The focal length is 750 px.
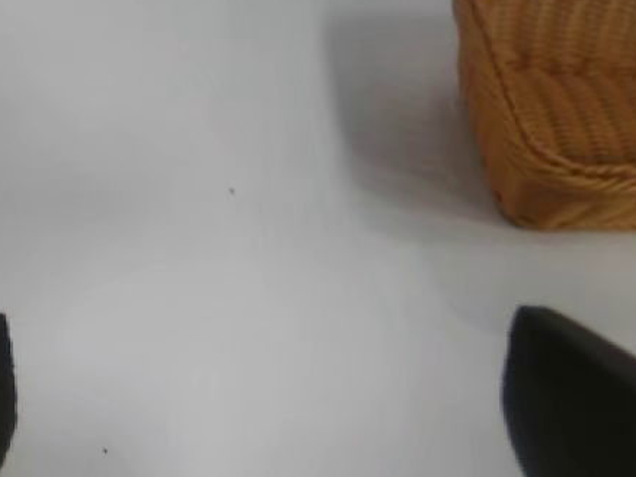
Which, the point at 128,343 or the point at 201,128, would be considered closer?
the point at 128,343

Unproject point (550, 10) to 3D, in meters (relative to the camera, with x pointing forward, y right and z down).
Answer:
(0.511, 0.155, -0.153)

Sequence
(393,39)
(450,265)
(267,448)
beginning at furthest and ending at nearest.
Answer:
(393,39), (450,265), (267,448)

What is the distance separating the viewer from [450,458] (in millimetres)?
382

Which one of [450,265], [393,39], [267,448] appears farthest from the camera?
[393,39]

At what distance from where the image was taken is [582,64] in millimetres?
540

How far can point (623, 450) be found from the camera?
0.093 m

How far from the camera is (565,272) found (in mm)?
457

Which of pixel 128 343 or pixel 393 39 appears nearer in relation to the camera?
pixel 128 343

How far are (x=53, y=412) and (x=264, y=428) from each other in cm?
10.2

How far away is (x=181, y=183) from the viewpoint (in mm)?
449

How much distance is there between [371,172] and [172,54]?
162 mm

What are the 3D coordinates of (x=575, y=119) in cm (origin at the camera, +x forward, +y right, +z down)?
(51.1, 17.0, -7.9)

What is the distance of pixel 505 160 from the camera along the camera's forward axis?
1.386 feet

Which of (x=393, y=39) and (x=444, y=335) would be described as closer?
(x=444, y=335)

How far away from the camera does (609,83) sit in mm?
537

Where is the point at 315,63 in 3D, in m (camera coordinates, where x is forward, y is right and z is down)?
(0.528, -0.002, -0.124)

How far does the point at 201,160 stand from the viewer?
462mm

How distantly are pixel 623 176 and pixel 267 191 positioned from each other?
0.196 meters

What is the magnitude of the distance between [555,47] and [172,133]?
0.272 metres

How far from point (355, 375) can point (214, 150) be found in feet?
0.552

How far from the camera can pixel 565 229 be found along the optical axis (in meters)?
0.464

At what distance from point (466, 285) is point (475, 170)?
89mm
